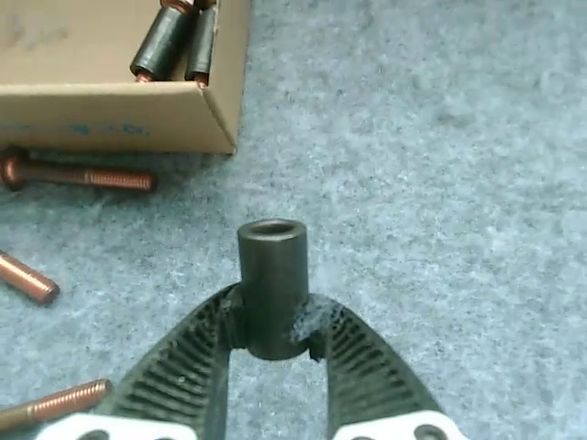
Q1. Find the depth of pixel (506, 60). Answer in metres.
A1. It's about 0.194 metres away.

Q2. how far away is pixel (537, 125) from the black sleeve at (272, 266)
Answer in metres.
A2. Just about 0.146 metres.

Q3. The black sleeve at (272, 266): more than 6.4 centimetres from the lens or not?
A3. yes

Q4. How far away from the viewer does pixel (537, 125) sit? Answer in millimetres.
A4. Depth: 184 millimetres.

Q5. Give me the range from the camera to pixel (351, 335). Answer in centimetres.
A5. Roughly 10.4 centimetres.

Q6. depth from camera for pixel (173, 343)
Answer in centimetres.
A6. It's about 9.6 centimetres away.

